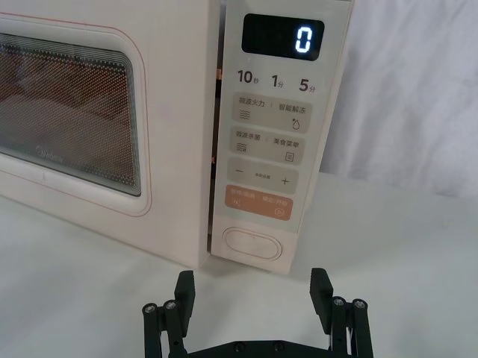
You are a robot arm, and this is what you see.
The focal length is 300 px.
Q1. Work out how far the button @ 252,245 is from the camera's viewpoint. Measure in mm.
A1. Roughly 275 mm from the viewpoint.

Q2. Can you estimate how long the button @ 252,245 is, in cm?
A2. I make the button @ 252,245 about 5.6 cm.

